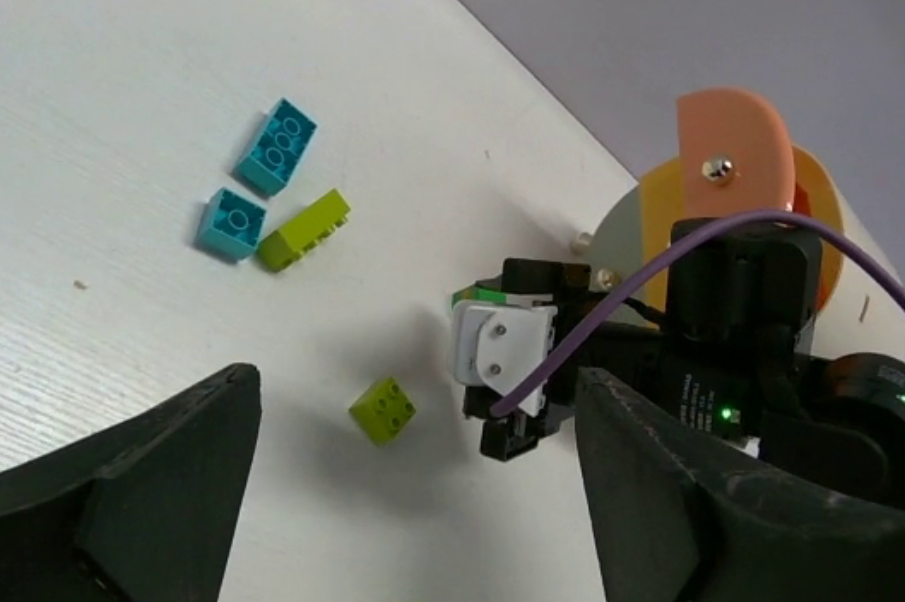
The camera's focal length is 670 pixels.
Q1. What depth would a depth sensor at the camera report for the green brick seen at (327, 214)? Measure in centimeters. Just the number.
A1. 45.4

Q2. Left/right offset of the green brick seen at (327, 214) with respect to the end effector? Measure in centimeters.
A2. 7.2 to the left

Q3. Where's the lime brick seen at (385, 409) relative to the claw, left or right?
A3. left

Q4. Tell me how far into the scene the lime brick seen at (385, 409) sits, measured from the camera. Measure in centimeters. Just the number.
A4. 44.7

